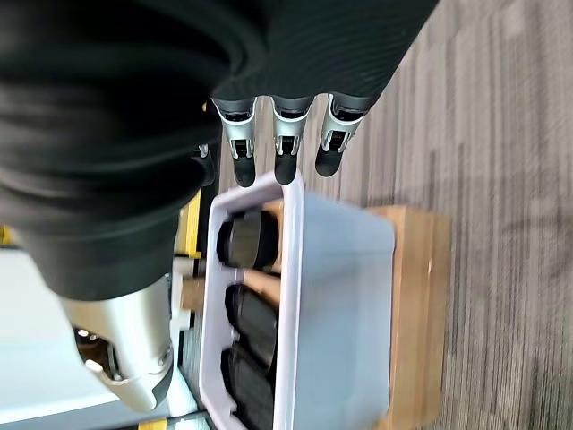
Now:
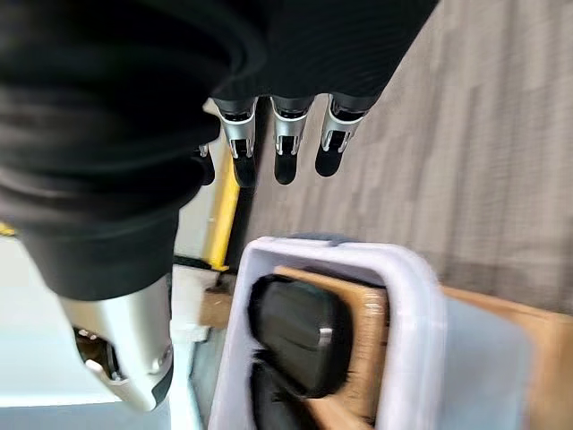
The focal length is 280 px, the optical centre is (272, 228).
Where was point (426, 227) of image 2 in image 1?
[347, 179]
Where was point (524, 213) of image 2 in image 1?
[403, 153]
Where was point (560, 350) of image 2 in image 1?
[416, 229]
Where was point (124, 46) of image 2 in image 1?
on the gripper
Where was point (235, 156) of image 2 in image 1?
on the gripper
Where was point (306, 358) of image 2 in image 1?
[253, 252]
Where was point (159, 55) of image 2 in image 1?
on the gripper
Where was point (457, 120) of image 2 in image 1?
hidden
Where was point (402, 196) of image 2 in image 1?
hidden
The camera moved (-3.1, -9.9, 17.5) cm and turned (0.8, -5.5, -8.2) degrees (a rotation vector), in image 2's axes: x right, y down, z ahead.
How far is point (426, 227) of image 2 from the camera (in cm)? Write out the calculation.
Same point in image 1: (347, 179)
Lens distortion: small
With the camera's turn undone = (347, 179) rotated by (-0.8, 5.5, 8.2) degrees = (383, 195)
Shift in x = 383 - 426 = -43 px
Pixels from centre = 383 - 272 = 111 px
Depth = (focal length * move right - pixels from centre * move ahead) / shift = (280 * (-3.1) - 111 * 17.5) / (-43) = (-868 - 1942.5) / (-43) = -2810.5 / (-43) = 65.4 cm
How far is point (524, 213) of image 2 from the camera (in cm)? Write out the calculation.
Same point in image 1: (403, 153)
Lens distortion: small
With the camera's turn undone = (403, 153) rotated by (-0.8, 5.5, 8.2) degrees = (447, 176)
Shift in x = 447 - 524 = -77 px
Pixels from centre = 447 - 272 = 175 px
Depth = (focal length * move right - pixels from centre * move ahead) / shift = (280 * (-3.1) - 175 * 17.5) / (-77) = (-868 - 3062.5) / (-77) = -3930.5 / (-77) = 51.0 cm
